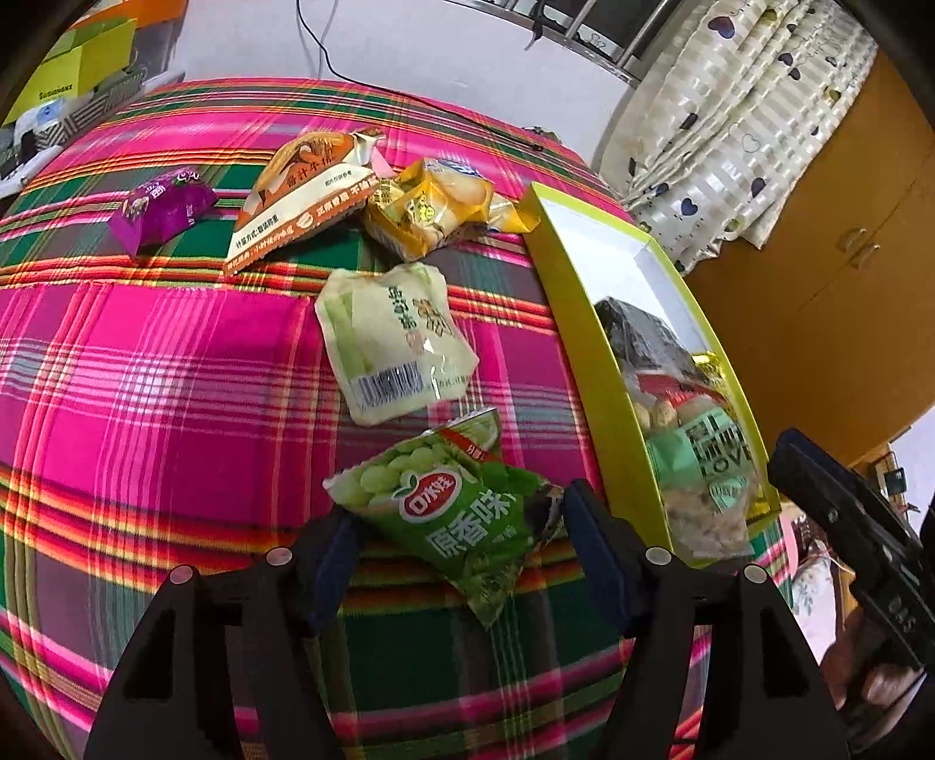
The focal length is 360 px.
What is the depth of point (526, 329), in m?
0.20
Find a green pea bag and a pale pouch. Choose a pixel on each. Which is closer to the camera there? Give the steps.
Green pea bag: at (439, 494), depth ≈ 10.4 cm
Pale pouch: at (397, 352), depth ≈ 13.8 cm
Depths: 10.4 < 13.8
Closer: green pea bag
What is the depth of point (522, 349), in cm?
19.2
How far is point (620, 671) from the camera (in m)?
0.12
